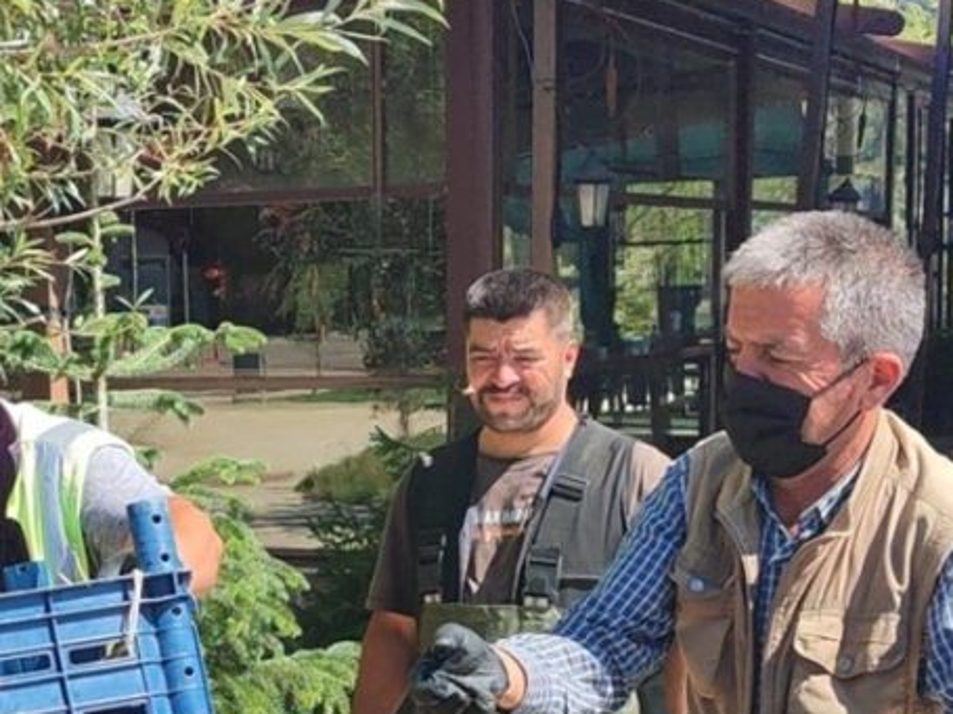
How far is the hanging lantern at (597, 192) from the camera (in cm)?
1098.4
